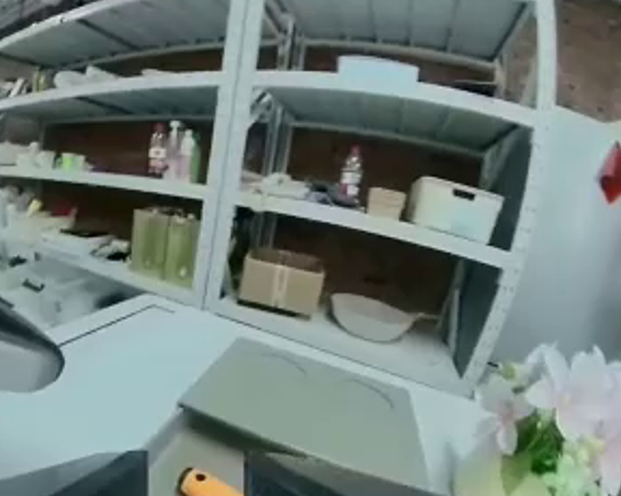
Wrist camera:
**Tell me the distance from the viewpoint to pixel (184, 156).**
approximately 1235mm

**the depth at pixel (300, 65)?**
approximately 1607mm

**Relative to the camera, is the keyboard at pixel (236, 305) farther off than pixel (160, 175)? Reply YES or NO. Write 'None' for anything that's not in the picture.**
None

**Give the pixel coordinates of a grey box. Write 'None' for anything that's not in the picture.**
(309, 393)

